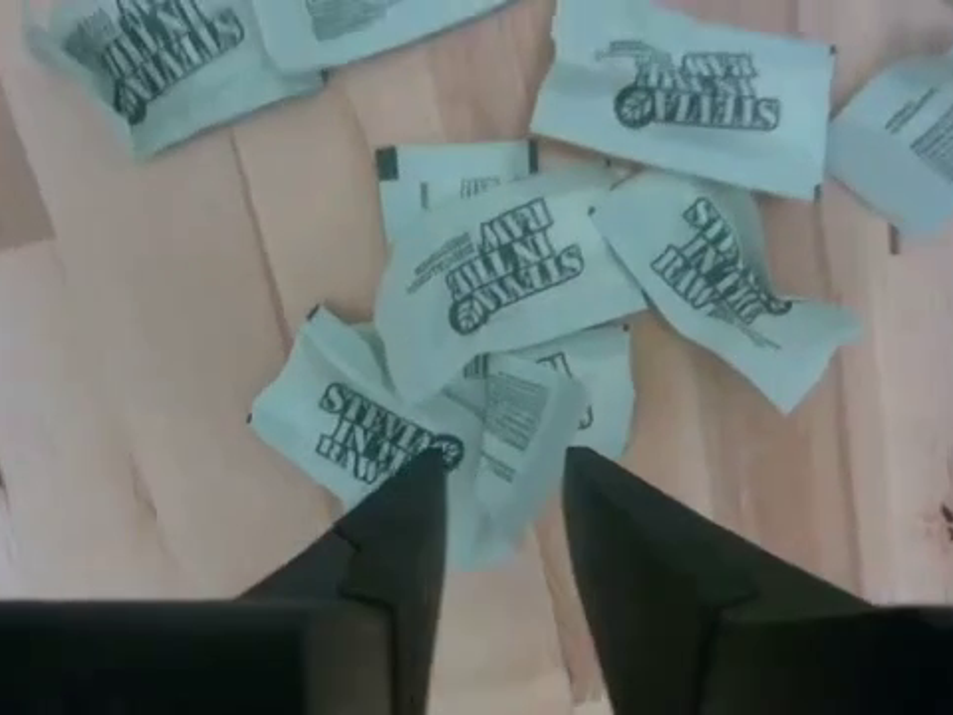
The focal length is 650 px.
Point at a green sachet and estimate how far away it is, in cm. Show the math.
Pixel: (683, 229)
Edges: (639, 177), (815, 382)
Apparent span = √((815 - 639)² + (382 - 177)²) = 270 px
Real span ≈ 5.8 cm
Depth = focal length · real span / apparent span = 650 · 5.8 / 270 = 14.0 cm
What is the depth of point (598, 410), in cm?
14.8
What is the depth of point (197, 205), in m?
0.140
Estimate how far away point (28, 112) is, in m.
0.135
